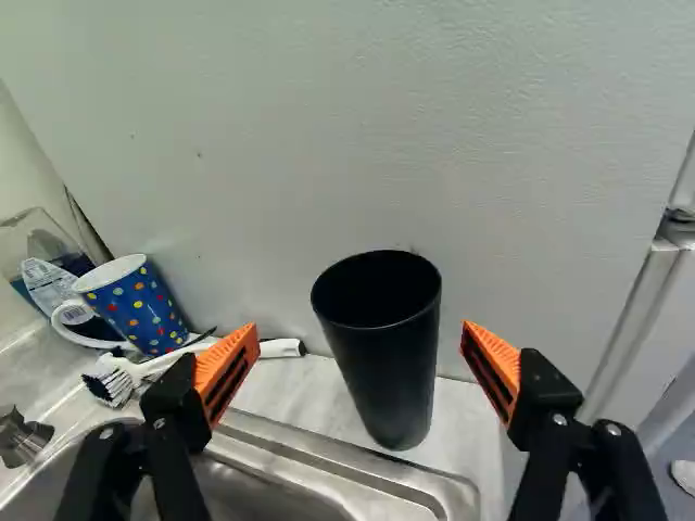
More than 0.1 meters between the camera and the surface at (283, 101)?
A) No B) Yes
B
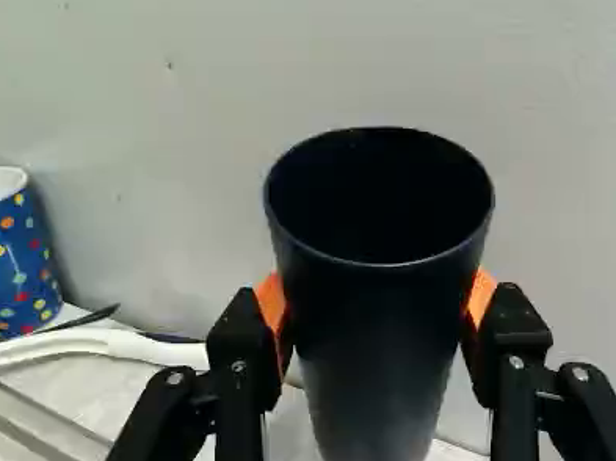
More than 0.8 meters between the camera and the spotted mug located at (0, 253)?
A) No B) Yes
A
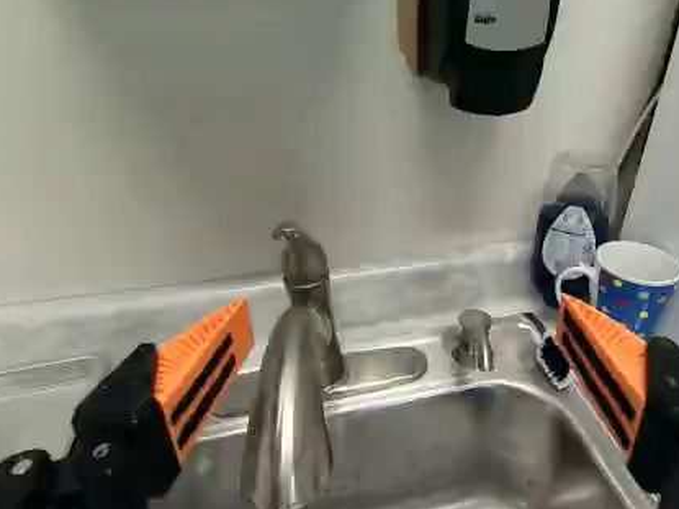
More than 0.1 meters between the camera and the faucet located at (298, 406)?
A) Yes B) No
A
